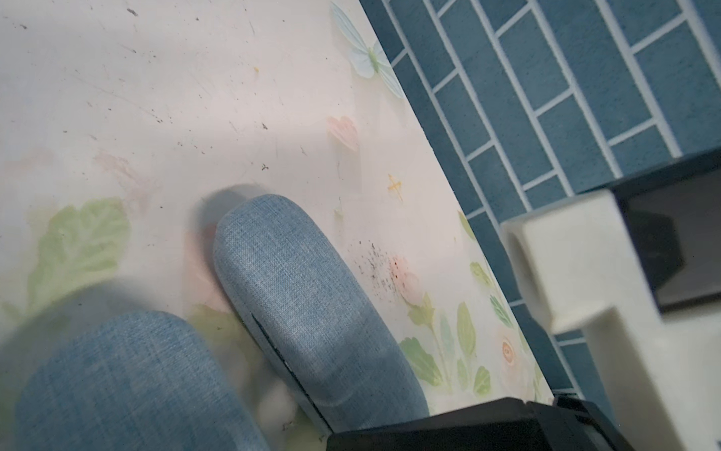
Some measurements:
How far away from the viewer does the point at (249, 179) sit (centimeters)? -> 20.3cm
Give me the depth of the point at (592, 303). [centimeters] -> 8.9cm
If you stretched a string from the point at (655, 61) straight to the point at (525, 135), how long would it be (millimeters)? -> 111mm
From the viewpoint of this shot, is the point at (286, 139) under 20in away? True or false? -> true
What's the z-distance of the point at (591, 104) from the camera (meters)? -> 0.403m
